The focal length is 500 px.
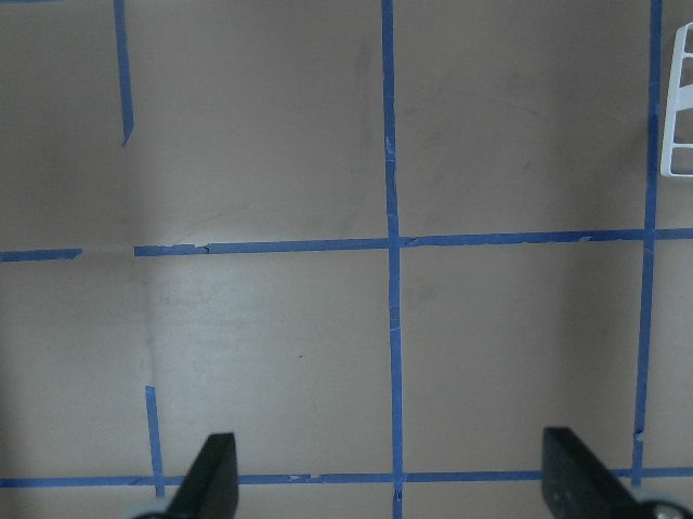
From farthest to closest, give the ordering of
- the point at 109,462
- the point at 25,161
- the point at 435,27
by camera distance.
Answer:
the point at 109,462
the point at 25,161
the point at 435,27

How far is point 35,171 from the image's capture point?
1.566 ft

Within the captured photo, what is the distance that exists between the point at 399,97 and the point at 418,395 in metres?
0.284

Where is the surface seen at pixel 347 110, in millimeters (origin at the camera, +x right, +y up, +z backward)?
(-2, 136, -460)

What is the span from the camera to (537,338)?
48.3cm

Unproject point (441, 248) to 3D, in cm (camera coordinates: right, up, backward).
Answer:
(8.7, 1.1, -47.4)

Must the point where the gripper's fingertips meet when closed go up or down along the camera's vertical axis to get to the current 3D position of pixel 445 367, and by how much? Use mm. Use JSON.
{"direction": "down", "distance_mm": 47}

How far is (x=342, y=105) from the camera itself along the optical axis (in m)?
0.460

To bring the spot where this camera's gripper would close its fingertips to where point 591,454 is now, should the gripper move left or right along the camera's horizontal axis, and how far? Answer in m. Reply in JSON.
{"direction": "right", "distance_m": 0.050}

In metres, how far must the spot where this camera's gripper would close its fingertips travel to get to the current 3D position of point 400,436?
0.364

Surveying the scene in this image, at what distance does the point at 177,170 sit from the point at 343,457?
326 mm

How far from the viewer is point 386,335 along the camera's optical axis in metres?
0.488

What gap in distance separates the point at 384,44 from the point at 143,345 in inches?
14.45

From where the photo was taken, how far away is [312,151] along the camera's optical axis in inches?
18.36

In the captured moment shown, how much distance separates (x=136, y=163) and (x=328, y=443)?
1.082 feet

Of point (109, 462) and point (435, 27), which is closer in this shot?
point (435, 27)

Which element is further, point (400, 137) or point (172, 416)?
point (172, 416)

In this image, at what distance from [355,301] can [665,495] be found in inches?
14.52

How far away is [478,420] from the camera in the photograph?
49.7cm

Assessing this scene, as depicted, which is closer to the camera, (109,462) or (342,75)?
(342,75)

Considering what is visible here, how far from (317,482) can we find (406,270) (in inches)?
9.27

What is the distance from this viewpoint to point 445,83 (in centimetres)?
45.4

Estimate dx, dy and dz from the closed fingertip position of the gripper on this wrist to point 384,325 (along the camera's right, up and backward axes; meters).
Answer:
(0.023, -0.007, -0.327)

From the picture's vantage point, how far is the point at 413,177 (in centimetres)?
46.6

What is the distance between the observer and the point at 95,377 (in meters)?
0.504

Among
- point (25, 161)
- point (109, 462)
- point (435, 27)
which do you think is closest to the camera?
point (435, 27)

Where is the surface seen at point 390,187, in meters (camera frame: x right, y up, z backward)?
(0.039, 0.067, -0.468)
